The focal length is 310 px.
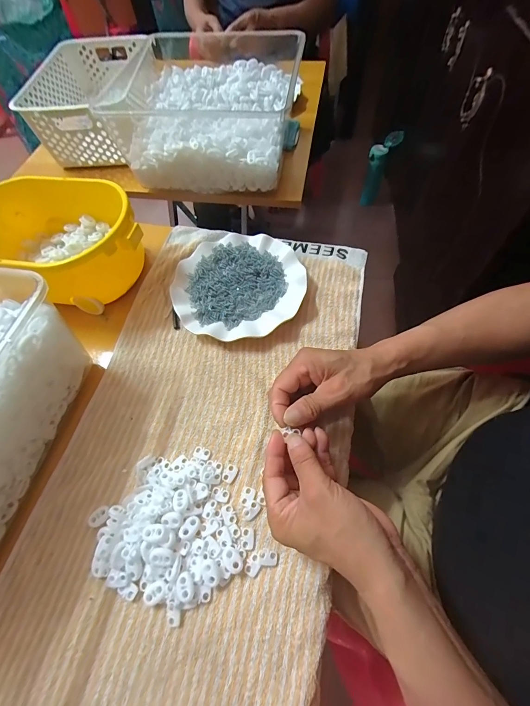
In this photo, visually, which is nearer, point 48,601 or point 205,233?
point 48,601

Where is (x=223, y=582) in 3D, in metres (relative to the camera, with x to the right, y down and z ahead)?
(-0.038, 0.210, 0.285)

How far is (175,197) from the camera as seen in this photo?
59.1cm

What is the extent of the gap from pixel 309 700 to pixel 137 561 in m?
0.180

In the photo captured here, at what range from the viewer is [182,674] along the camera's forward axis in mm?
259

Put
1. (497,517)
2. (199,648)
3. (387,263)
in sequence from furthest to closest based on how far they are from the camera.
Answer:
(387,263) > (497,517) > (199,648)

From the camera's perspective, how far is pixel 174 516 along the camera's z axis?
0.991 feet

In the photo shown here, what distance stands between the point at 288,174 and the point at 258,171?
0.143 metres

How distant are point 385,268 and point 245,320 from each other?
1289 millimetres

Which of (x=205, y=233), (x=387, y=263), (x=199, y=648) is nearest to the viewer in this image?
(x=199, y=648)

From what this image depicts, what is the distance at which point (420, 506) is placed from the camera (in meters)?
0.352

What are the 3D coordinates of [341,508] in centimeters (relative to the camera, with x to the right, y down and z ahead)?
(5.8, 11.9, 23.8)

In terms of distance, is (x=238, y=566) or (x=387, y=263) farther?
(x=387, y=263)

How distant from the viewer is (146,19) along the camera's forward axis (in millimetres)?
1329

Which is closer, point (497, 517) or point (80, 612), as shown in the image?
point (80, 612)

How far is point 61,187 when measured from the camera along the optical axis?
0.444 m

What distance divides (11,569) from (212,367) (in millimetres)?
276

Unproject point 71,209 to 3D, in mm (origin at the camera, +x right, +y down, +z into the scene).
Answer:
(-295, -219, 475)

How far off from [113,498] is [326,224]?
1415 mm

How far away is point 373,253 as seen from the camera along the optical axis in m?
1.477

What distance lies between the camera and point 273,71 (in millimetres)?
587

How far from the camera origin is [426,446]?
0.388 m

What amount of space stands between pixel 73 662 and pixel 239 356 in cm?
32.3
